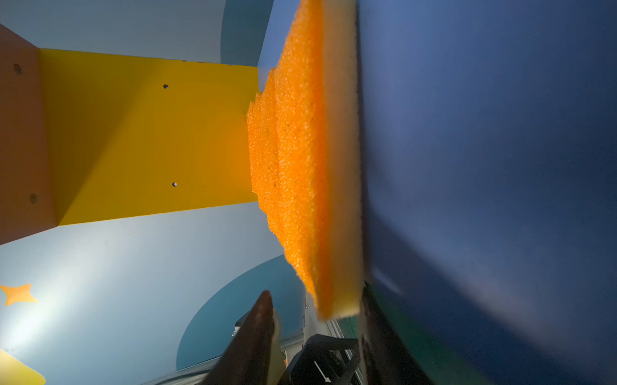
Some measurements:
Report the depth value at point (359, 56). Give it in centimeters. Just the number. 8.2
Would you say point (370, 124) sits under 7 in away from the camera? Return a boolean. True
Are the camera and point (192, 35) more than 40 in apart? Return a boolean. False
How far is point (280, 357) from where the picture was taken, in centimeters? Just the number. 26.3
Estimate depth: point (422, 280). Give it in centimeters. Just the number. 6.5
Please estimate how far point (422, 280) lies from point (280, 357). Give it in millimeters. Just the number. 275
